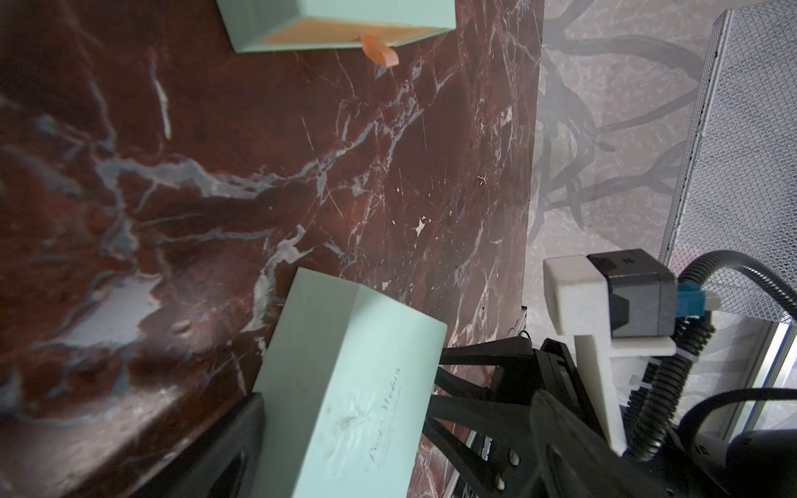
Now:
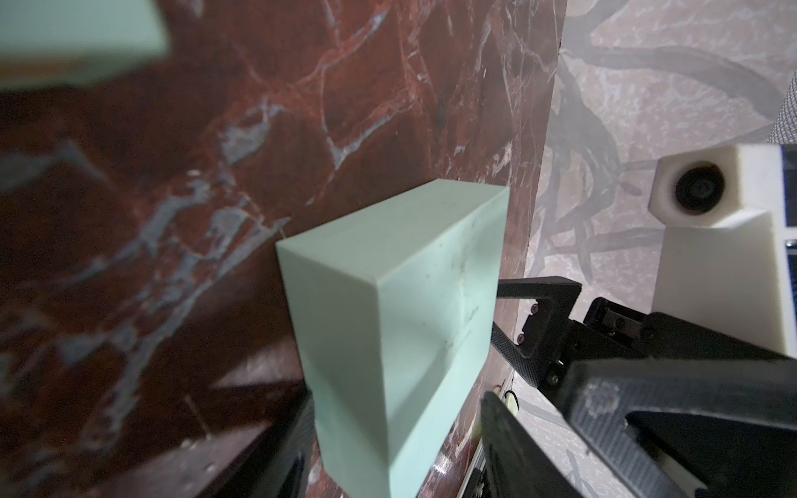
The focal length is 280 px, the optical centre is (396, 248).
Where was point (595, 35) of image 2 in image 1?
[568, 32]
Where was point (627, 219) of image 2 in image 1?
[606, 172]
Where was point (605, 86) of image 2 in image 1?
[578, 69]
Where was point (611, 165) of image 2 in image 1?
[589, 130]
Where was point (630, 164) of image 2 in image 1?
[604, 127]
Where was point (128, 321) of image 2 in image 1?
[393, 127]
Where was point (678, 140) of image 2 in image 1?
[637, 104]
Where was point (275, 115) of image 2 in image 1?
[423, 64]
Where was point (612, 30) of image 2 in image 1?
[580, 27]
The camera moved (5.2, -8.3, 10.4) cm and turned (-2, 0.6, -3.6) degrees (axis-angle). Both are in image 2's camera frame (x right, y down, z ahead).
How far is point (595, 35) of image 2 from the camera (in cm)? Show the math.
Match in image 1: (568, 32)
Lens distortion: small, but non-square pixels can throw off triangulation
Estimated depth ≈ 35.3 cm
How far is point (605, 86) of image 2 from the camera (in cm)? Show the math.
Match in image 1: (578, 69)
Lens distortion: small, but non-square pixels can throw off triangulation
Estimated depth ≈ 36.3 cm
